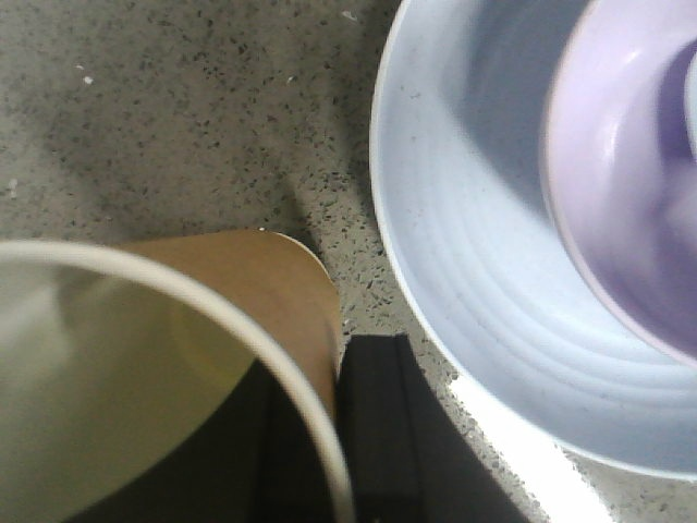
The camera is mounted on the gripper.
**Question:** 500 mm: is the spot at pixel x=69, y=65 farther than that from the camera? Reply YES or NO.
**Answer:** NO.

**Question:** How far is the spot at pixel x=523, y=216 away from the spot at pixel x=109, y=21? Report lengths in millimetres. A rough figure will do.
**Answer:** 184

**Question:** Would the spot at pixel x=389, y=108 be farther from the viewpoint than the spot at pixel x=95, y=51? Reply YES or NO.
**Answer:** NO.

